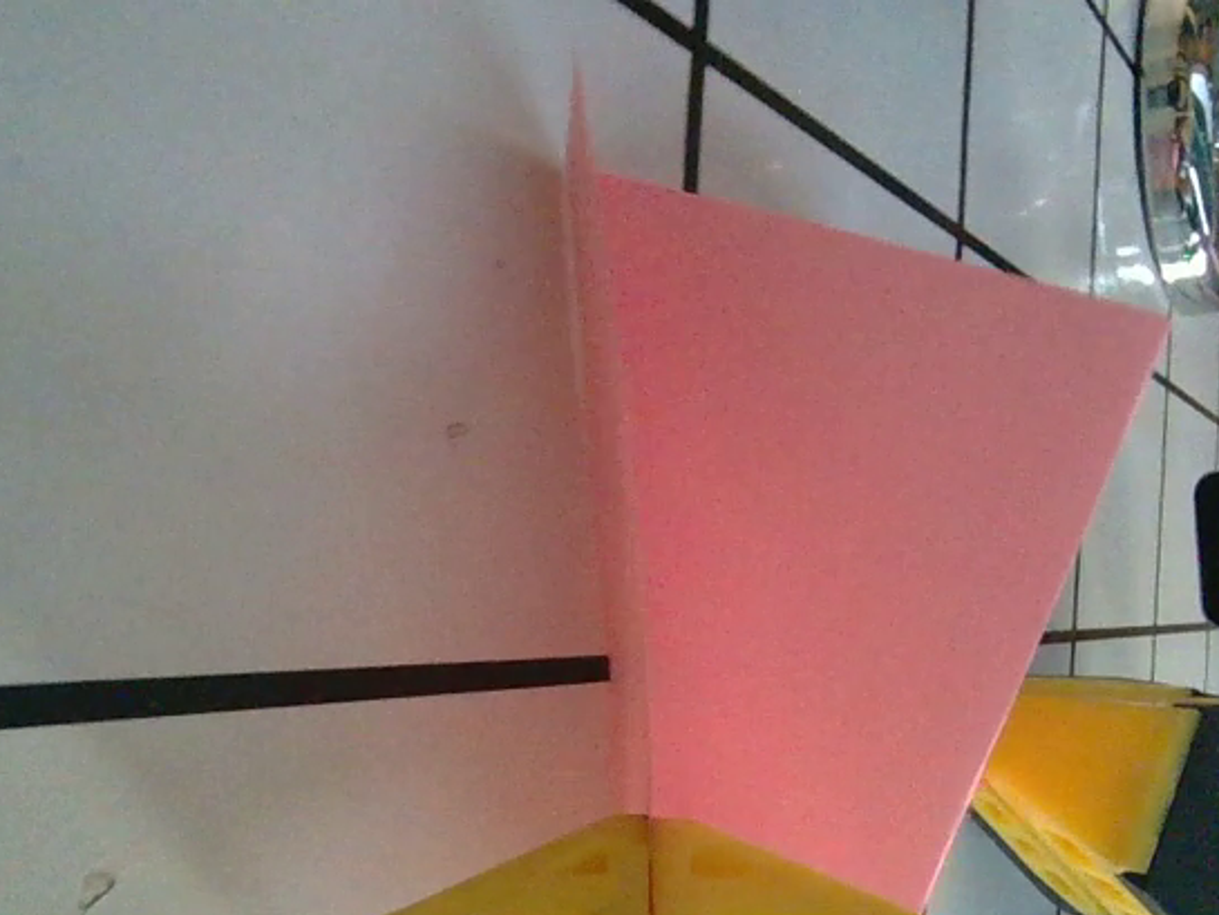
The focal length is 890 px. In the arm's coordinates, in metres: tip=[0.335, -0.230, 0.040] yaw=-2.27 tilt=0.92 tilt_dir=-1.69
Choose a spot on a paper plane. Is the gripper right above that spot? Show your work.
Paper plane: pixel (855, 515)
Where the gripper would land: (464, 804)
Gap right in the picture ≈ 0.047 m
Gap up in the picture ≈ 0.038 m
Picture right, in the arm's axes = (cos(yaw), sin(yaw)) = (cos(-2.27), sin(-2.27)) = (-0.644, -0.765)
Picture up, in the arm's axes = (-sin(yaw), cos(yaw)) = (0.765, -0.644)
Move = gap right × picture right + gap up × picture up = 0.047 × (-0.644, -0.765) + 0.038 × (0.765, -0.644) = (-0.001, -0.060) m
Goal = tip + move = (0.335, -0.230) + (-0.001, -0.060) = (0.334, -0.290) m
Distance to move = √((-0.001)² + (-0.060)²) = 0.060 m
Lined up (within 0.02 m)? 0.060 ≥ 0.02, so no
